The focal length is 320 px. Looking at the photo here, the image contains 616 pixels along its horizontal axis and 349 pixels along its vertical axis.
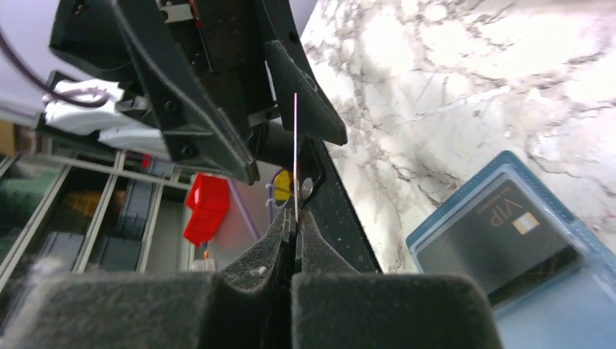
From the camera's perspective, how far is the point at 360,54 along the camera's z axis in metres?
0.396

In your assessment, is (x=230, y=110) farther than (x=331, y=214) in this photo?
No

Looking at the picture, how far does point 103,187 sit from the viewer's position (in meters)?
2.453

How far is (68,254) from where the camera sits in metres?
2.017

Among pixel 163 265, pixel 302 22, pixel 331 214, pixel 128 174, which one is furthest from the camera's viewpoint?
pixel 128 174

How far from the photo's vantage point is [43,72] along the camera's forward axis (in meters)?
0.557

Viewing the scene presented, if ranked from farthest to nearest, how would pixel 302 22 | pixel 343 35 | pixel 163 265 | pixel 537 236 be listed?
pixel 163 265 > pixel 302 22 > pixel 343 35 > pixel 537 236

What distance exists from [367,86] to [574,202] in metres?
0.245

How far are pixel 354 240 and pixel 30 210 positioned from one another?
2.694m

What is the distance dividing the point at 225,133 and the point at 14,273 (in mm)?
2464

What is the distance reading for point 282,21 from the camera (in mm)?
205

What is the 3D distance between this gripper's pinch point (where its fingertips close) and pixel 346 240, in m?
0.198

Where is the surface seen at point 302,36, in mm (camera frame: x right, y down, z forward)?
(-14, -269, 606)

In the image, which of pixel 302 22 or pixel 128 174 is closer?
pixel 302 22

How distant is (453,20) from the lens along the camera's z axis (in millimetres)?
269

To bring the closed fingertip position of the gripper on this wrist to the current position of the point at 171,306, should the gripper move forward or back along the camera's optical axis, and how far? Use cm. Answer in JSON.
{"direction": "back", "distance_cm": 11.8}

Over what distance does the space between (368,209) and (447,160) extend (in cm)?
9.7

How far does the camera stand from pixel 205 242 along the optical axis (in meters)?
0.919

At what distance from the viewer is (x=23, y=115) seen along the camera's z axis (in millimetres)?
555

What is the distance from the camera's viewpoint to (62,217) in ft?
7.235

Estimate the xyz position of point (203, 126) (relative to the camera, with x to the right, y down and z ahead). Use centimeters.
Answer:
(-6.0, -2.8, 17.6)

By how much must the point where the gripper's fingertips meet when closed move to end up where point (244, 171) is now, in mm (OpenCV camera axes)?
(-27, -21, 8)

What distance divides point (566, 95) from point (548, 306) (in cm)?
11.8

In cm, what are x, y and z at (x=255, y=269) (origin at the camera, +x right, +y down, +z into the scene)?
(-1.3, 2.3, 7.8)

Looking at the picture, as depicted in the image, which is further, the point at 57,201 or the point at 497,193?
the point at 57,201

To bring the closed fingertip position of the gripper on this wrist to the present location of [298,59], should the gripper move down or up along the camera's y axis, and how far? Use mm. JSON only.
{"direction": "up", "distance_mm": 92}

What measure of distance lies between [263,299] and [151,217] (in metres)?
2.649
